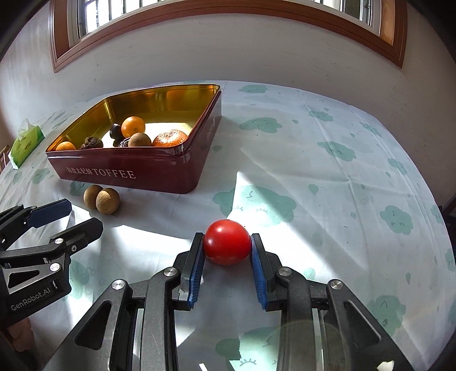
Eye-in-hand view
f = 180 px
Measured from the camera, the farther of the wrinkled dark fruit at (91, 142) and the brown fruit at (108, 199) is the wrinkled dark fruit.
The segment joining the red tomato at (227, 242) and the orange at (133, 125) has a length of 8 inches.
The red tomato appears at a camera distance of 4 inches.
